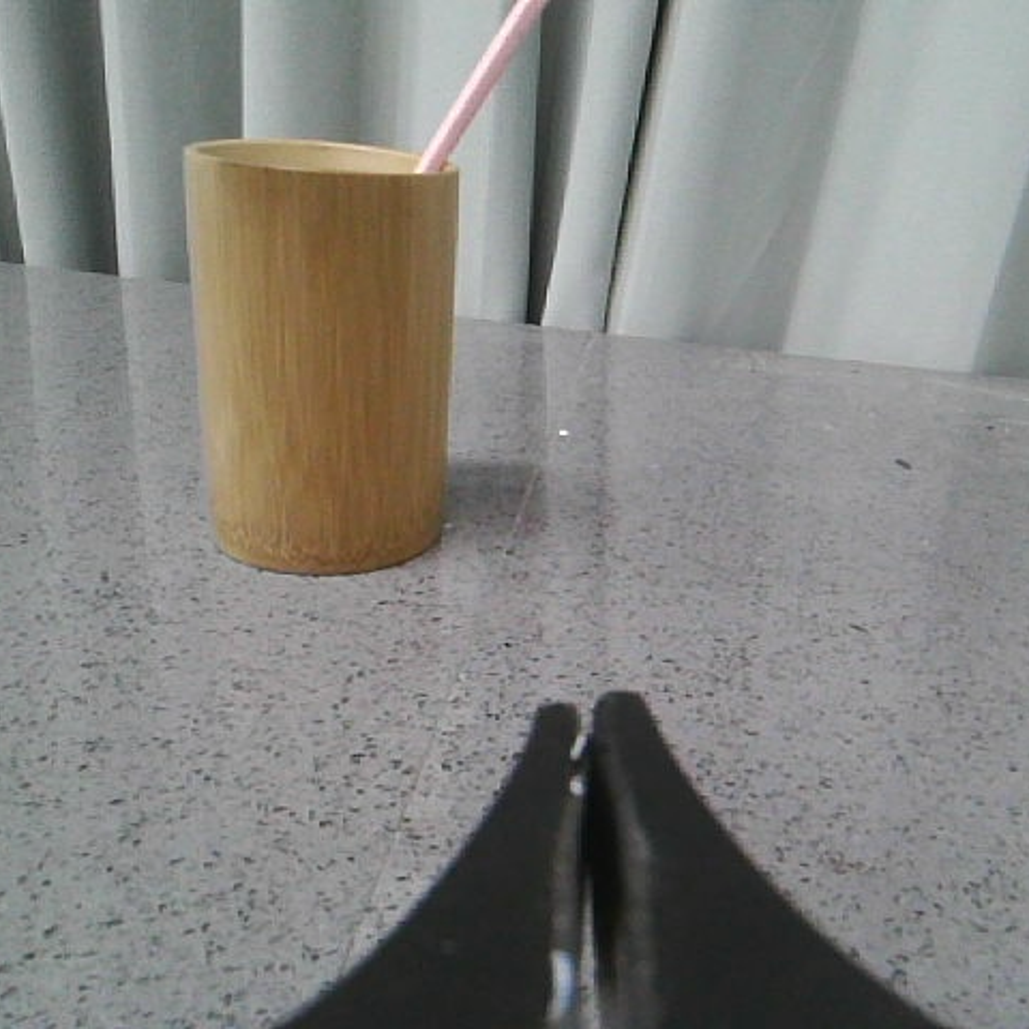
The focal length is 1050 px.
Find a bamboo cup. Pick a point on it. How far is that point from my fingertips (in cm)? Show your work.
Where the fingertips would meet: pixel (613, 779), depth ≈ 11.7 cm
Bamboo cup: pixel (326, 354), depth ≈ 31.3 cm
Ahead = object depth - fingertip depth = 31.3 - 11.7 = 19.6 cm
Right of the fingertips ≈ -8.0 cm
Down from the fingertips ≈ -7.2 cm
Total distance = √(ahead² + right² + down²) = √(19.6² + (-8.0)² + (-7.2)²) = 22.4 cm
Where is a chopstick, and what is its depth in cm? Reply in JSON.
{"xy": [481, 82], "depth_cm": 34.3}
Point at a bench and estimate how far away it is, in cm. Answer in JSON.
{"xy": [937, 646], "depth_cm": 33.8}
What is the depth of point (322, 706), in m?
0.278
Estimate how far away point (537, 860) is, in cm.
8.0
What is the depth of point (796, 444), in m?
0.510
